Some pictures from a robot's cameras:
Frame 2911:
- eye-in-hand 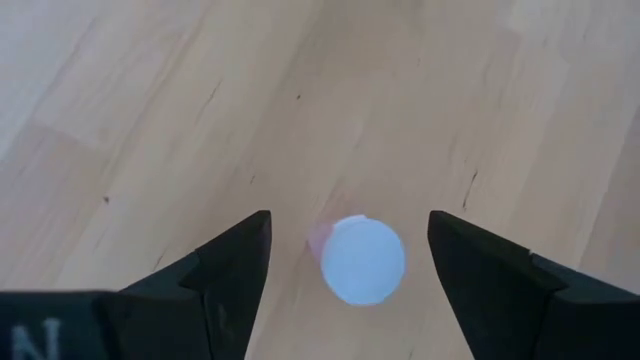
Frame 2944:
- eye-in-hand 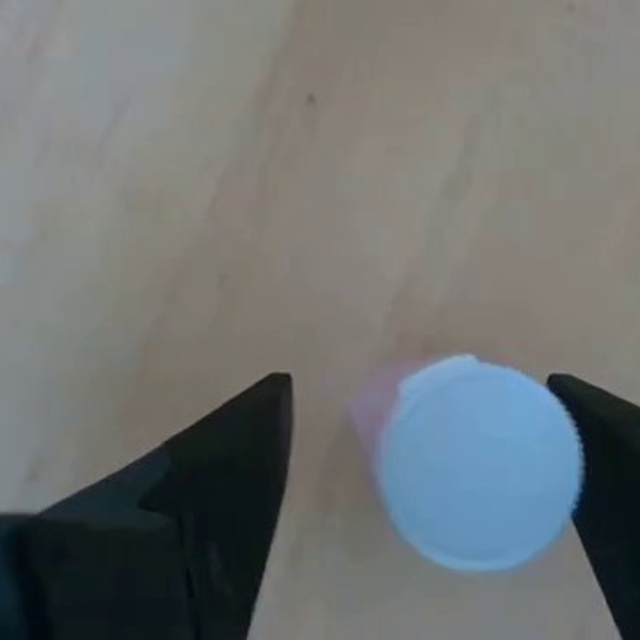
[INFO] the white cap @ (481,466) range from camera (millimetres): 71
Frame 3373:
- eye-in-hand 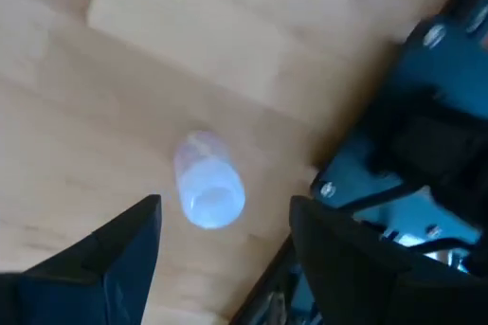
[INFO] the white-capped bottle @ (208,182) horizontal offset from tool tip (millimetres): 8 left
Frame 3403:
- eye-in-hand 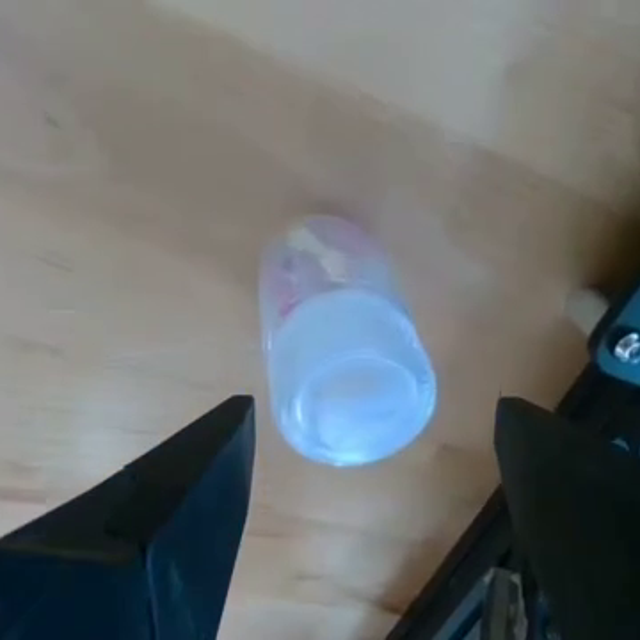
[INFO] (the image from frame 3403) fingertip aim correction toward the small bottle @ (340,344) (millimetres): 9 left and 13 up
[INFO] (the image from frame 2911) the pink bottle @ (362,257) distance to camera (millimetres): 100
